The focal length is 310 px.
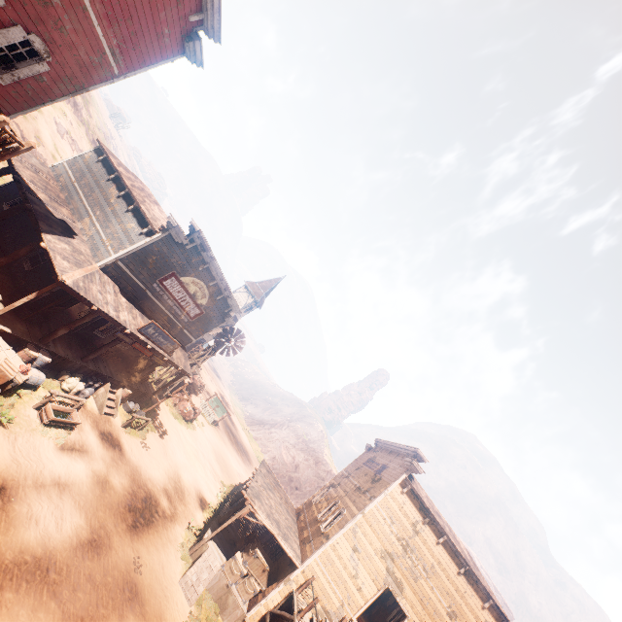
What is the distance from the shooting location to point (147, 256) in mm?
14758

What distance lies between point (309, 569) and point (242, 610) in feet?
11.7

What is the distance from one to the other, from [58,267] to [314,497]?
76.1ft

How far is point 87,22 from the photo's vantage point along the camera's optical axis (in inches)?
349

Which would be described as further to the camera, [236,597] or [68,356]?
[236,597]

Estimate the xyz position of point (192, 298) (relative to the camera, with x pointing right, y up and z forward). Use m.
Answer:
(-7.25, 0.75, 19.09)

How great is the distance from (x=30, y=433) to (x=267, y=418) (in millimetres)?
63568

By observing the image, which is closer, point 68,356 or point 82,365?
point 68,356

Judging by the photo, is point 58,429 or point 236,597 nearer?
point 58,429

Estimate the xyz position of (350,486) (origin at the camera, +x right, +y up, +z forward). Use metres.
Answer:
(2.71, -12.07, 21.39)

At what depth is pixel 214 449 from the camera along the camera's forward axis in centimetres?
3116

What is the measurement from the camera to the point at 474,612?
1555 centimetres

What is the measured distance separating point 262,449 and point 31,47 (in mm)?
60038

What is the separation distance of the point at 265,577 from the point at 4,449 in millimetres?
13422

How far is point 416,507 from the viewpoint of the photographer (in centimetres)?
1684

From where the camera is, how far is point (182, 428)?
85.3 feet

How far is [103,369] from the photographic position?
16344mm

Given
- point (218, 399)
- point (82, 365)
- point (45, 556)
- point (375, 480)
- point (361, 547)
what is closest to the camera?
point (45, 556)

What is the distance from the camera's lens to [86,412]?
14578 mm

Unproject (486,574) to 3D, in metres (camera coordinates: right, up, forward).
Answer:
(41.74, -62.78, 74.00)

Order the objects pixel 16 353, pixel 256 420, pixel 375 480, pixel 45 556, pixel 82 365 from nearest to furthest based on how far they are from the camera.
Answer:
pixel 45 556 → pixel 16 353 → pixel 82 365 → pixel 375 480 → pixel 256 420

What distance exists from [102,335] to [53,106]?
127ft

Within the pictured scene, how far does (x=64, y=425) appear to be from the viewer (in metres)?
12.2
